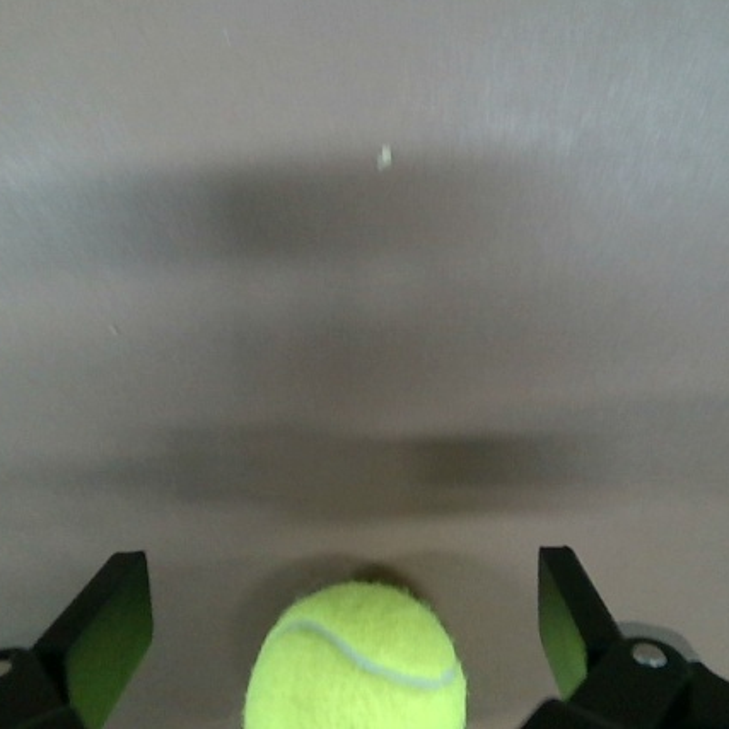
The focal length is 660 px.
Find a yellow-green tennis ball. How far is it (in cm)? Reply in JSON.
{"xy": [359, 656], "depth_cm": 18.5}
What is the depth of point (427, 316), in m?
0.21
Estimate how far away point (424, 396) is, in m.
0.21
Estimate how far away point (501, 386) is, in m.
0.21
